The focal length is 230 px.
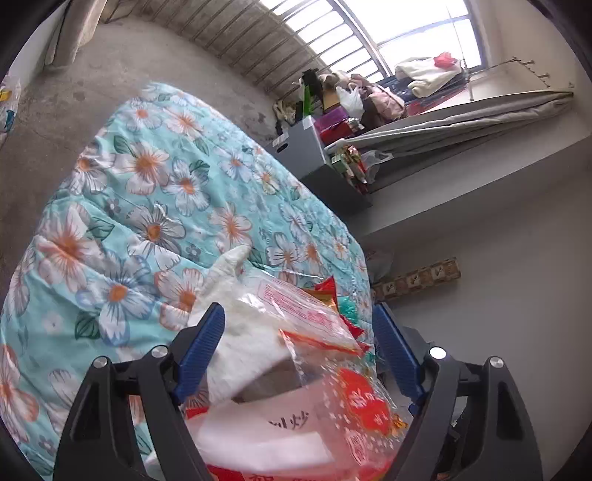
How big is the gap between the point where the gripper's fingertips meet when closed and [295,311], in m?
0.08

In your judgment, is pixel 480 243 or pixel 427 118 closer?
pixel 427 118

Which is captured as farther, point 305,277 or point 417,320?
point 417,320

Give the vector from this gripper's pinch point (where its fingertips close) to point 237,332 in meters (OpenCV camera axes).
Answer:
(-0.044, 0.029, 0.031)

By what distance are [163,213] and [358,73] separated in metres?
2.21

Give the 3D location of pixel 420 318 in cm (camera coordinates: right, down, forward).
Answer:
(99.7, 55.5, 157.6)

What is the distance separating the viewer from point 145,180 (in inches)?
7.21

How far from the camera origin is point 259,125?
139.9cm

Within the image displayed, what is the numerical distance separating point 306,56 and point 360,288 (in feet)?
6.40

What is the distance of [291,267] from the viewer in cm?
32.1

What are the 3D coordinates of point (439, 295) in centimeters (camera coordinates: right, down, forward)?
(113.3, 36.6, 152.4)

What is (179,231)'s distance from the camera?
20.3 cm

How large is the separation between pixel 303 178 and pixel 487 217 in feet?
5.14

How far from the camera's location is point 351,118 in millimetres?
926

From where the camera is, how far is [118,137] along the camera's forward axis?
166mm

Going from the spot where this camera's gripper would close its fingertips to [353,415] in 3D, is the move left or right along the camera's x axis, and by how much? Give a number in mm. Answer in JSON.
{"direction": "right", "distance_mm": 41}

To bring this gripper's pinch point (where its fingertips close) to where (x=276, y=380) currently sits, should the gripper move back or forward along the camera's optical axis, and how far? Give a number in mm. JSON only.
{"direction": "forward", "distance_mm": 25}

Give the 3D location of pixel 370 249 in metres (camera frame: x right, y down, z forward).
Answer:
(0.549, 0.005, 1.619)

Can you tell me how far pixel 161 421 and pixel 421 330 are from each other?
1924mm

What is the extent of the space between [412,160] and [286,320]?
1488 mm

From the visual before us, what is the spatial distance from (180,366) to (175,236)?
163 mm

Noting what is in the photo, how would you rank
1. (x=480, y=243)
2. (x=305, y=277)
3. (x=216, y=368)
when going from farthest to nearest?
(x=480, y=243) > (x=305, y=277) > (x=216, y=368)

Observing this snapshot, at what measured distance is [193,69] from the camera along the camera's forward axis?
1.02 meters

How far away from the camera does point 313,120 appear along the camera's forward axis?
1.01 meters

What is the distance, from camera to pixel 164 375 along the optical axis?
0.06m

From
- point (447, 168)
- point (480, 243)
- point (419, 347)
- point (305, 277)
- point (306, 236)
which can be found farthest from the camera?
point (480, 243)

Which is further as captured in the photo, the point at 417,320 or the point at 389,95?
the point at 417,320
